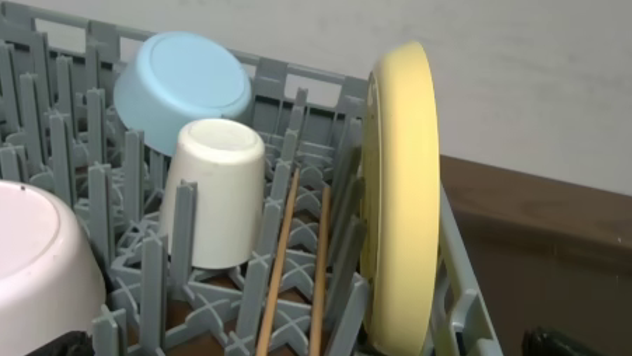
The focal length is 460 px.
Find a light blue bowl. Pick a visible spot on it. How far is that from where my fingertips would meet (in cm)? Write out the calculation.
Where the fingertips would meet: at (297, 355), depth ≈ 9.5 cm
Light blue bowl: at (182, 83), depth ≈ 36.1 cm
Forward = object depth − fingertip depth = 36.1 − 9.5 = 26.6 cm
Right of the fingertips ≈ -9.4 cm
Down from the fingertips ≈ -12.2 cm
Straight-line distance = √(forward² + right² + down²) = √(26.6² + (-9.4)² + (-12.2)²) = 30.7 cm
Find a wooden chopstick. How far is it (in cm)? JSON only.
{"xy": [264, 348], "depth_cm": 26.5}
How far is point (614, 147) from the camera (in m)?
0.590
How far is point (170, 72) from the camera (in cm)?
36.2
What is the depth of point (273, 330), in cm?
29.4
